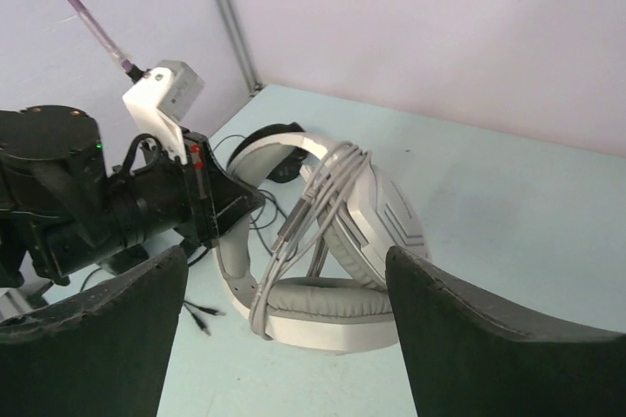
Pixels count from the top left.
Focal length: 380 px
What's the along-axis gap between the gripper tips and the small headphones seen at (328,313)?
approximately 28 millimeters
what sideways move puts the gripper in line with the small headphones seen at (328,313)?
30 millimeters right
